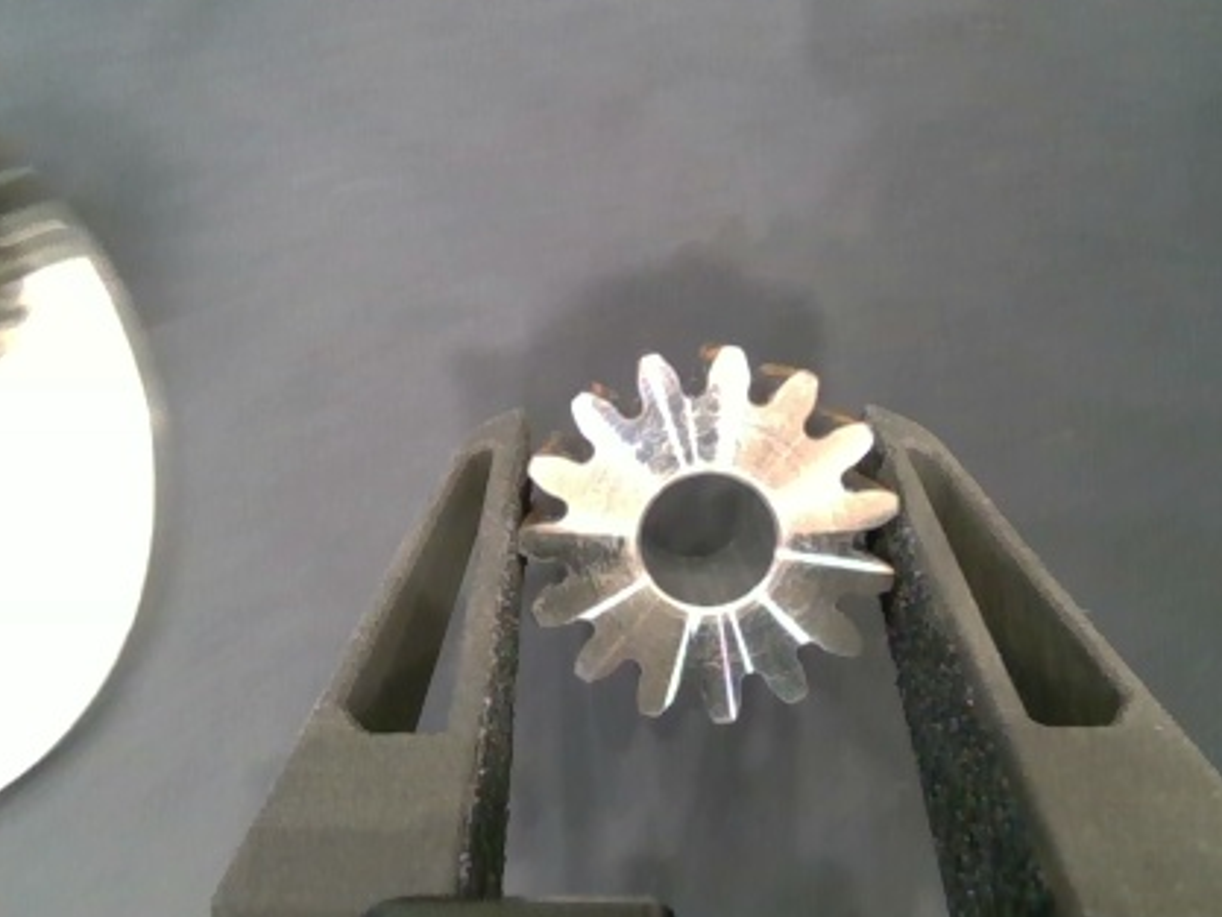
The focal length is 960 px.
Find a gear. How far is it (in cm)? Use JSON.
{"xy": [754, 511], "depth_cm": 10.3}
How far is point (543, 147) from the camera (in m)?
0.155
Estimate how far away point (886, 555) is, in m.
0.104
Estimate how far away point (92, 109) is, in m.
0.158
